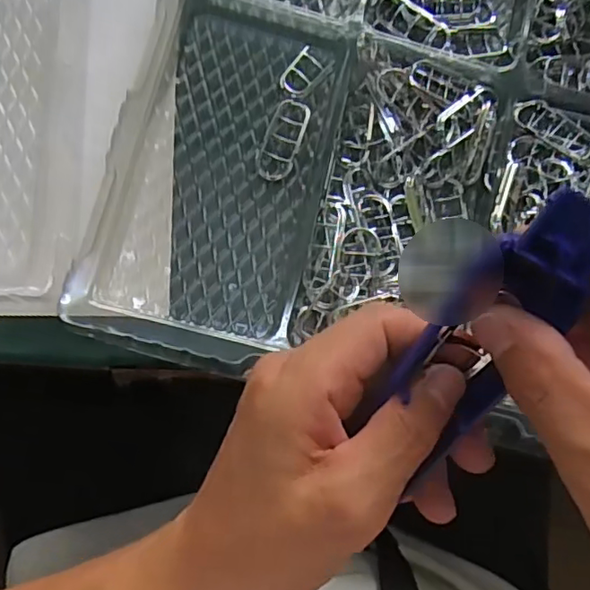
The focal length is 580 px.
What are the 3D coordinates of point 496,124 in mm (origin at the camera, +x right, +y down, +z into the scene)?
(126, -107, 360)

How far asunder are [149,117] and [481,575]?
41.1cm

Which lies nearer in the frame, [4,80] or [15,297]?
[15,297]

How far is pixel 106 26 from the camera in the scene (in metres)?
0.369

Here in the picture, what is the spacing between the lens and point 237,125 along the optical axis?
35.4 cm

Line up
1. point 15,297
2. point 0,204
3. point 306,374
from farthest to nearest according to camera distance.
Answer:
1. point 0,204
2. point 15,297
3. point 306,374

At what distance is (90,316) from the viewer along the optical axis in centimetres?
29.7

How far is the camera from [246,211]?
1.139 ft

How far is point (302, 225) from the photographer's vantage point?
0.346 m

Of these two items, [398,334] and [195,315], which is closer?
[398,334]

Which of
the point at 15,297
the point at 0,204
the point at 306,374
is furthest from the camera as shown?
the point at 0,204

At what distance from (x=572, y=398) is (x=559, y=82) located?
0.888ft

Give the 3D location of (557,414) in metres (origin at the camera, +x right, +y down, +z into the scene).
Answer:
(0.079, 0.036, 0.174)

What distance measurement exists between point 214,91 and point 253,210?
79mm

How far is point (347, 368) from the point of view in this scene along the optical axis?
0.207m

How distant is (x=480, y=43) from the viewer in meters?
0.378

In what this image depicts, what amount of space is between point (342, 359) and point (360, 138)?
0.191 metres

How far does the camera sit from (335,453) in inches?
8.00

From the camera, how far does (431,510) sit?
229 mm

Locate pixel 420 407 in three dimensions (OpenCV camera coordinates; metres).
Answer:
(0.045, 0.040, 0.207)

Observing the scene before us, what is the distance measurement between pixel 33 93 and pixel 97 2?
0.245 feet

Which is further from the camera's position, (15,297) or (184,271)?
(184,271)

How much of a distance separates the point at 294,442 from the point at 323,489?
0.71 inches
